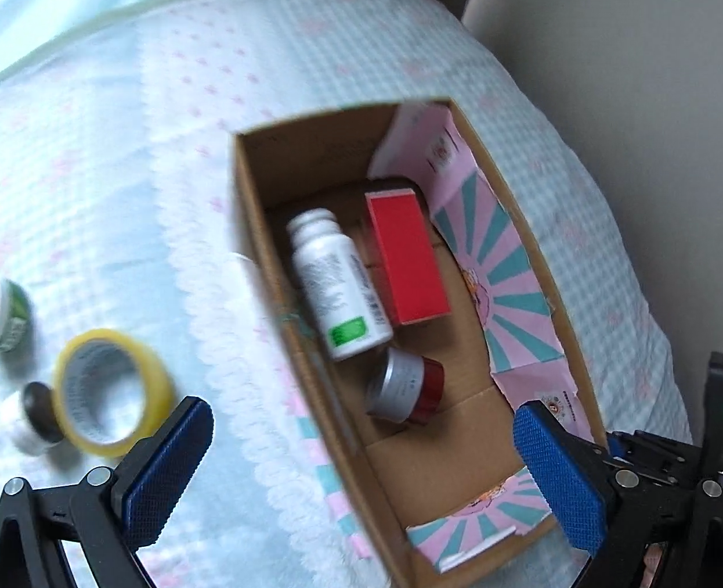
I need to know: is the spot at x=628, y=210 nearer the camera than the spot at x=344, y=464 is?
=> No
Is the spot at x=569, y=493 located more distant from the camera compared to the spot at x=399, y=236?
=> No
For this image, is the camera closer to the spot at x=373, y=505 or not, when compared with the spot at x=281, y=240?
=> Yes
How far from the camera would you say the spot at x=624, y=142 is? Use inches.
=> 17.7 inches
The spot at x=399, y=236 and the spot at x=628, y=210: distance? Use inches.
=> 20.2 inches
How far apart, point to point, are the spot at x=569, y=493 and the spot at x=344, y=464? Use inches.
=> 4.6 inches
